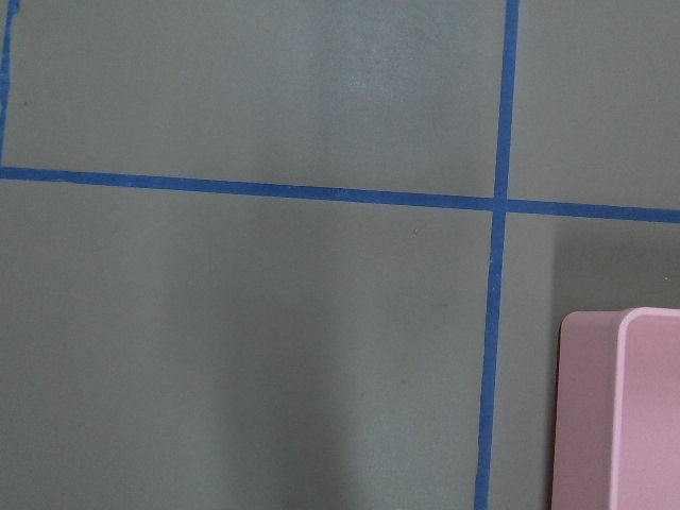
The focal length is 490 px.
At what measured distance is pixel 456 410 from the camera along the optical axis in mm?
369

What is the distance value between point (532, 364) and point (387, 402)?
11.3 cm

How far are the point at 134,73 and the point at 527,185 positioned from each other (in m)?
0.322

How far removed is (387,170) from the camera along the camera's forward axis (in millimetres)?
380

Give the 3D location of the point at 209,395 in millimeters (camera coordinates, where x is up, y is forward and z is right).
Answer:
(-109, 377, -101)

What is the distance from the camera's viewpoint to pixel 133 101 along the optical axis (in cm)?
39.2

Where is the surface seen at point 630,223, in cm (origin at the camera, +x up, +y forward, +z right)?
(2.2, 37.1, 21.8)

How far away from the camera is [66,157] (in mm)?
392

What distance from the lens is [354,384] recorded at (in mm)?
373

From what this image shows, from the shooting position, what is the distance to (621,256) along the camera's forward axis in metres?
0.370

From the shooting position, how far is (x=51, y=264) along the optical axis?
1.272ft

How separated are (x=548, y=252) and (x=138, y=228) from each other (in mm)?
317

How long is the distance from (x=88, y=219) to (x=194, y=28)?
17.4cm

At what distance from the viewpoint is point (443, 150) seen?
1.242 feet

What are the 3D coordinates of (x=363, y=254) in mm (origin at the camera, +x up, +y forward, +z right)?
(-1, 378, 17)

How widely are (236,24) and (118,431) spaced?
1.090ft

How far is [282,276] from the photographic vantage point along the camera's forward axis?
14.94 inches

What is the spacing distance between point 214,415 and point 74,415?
0.110 metres
